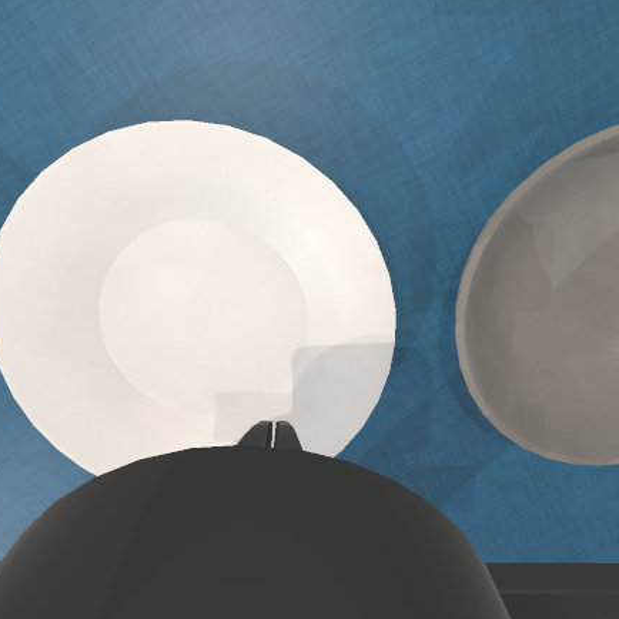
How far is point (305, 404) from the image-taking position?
198mm

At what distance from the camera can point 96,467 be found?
19.2 centimetres

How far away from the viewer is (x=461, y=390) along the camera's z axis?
21.0 centimetres

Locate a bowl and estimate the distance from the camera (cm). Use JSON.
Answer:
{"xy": [596, 298], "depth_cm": 19.4}

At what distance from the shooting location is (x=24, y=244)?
0.541 feet

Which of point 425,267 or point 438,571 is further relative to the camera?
point 425,267

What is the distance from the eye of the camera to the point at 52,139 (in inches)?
6.73

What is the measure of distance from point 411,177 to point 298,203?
0.168 feet

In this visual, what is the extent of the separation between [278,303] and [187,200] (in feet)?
0.188

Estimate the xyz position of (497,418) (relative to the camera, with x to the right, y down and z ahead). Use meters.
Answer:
(0.074, 0.043, 0.168)

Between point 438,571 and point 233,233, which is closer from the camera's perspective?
point 438,571

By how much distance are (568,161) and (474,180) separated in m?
0.037

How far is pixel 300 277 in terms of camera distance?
186mm

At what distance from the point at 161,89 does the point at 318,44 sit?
0.064 m

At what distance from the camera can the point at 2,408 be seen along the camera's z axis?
20.5 centimetres

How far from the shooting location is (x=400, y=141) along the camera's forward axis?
0.576ft

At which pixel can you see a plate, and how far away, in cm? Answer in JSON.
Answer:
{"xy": [187, 297], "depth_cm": 18.8}

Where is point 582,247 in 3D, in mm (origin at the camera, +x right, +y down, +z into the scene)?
(120, -28, 187)
